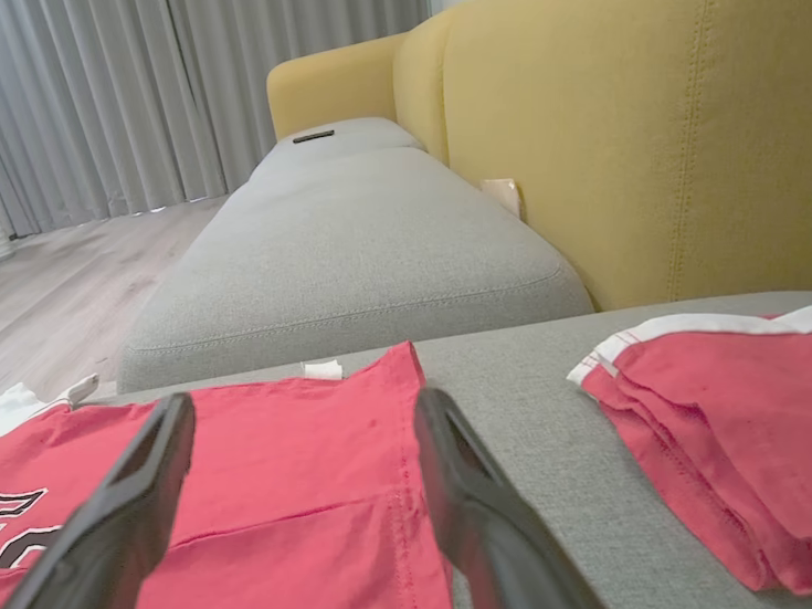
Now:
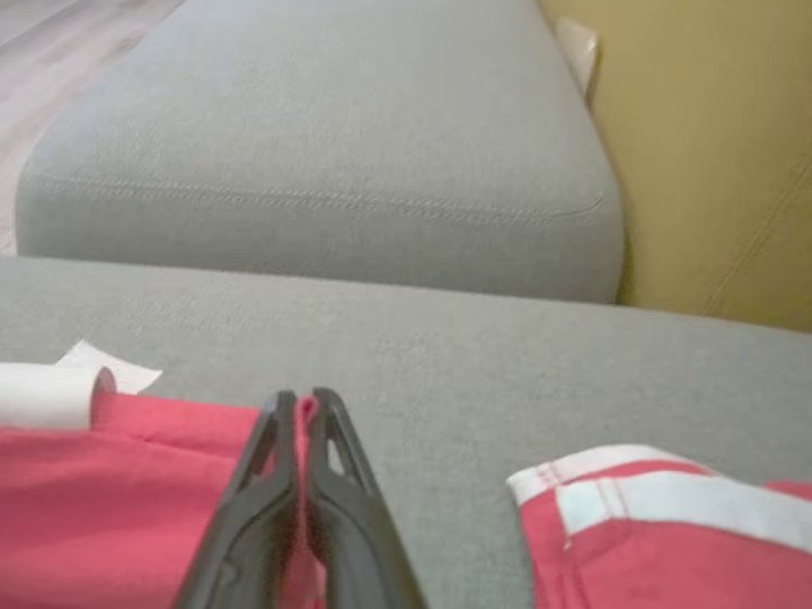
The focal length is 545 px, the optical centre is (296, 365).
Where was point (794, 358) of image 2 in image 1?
[729, 302]
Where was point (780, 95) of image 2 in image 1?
[646, 163]
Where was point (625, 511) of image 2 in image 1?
[636, 339]
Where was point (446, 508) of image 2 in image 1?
[536, 404]
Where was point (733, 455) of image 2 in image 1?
hidden
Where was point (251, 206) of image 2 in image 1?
[309, 330]
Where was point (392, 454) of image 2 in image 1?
[488, 392]
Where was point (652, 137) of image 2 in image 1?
[579, 222]
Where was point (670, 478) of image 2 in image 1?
[654, 321]
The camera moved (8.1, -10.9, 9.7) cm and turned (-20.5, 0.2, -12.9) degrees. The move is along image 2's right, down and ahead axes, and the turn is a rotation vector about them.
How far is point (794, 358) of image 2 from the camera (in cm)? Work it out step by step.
Same point in image 1: (729, 302)
Lens distortion: too large to triangulate
Depth by eye: about 27.7 cm
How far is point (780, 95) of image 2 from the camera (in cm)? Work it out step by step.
Same point in image 1: (646, 163)
Lens distortion: too large to triangulate
Depth by eye: about 31.5 cm
